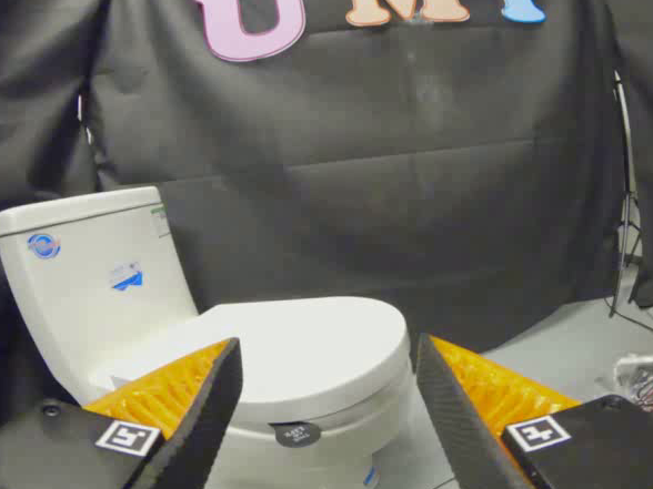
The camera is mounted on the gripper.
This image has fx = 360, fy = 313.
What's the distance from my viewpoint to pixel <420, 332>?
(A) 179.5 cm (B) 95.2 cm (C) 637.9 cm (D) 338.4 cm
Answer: (B) 95.2 cm
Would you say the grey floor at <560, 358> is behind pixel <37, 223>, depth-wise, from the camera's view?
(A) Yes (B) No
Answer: (A) Yes
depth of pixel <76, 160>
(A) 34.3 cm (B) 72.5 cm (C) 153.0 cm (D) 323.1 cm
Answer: (B) 72.5 cm
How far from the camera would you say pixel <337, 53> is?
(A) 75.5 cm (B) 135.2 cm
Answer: (A) 75.5 cm
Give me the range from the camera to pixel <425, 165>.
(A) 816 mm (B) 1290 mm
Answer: (A) 816 mm
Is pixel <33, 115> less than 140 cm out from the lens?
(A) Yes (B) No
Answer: (A) Yes
